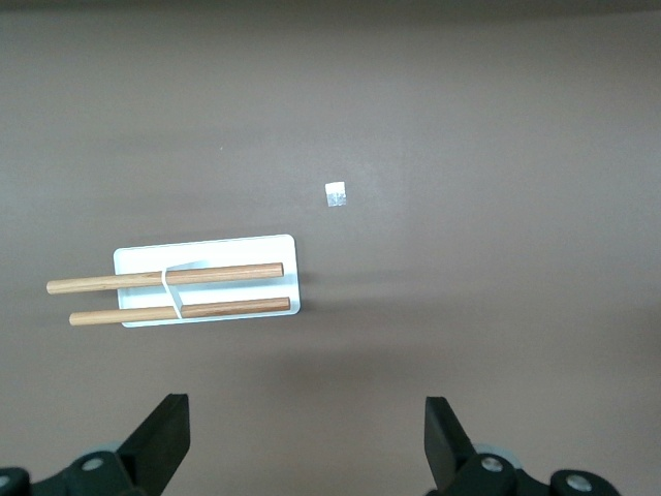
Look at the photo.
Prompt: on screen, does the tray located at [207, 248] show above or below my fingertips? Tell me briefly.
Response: In the image, the tray located at [207, 248] is above the fingertips.

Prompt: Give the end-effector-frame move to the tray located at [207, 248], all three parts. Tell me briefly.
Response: 6.2 in left, 1.4 in up and 14.6 in forward, gripper frame.

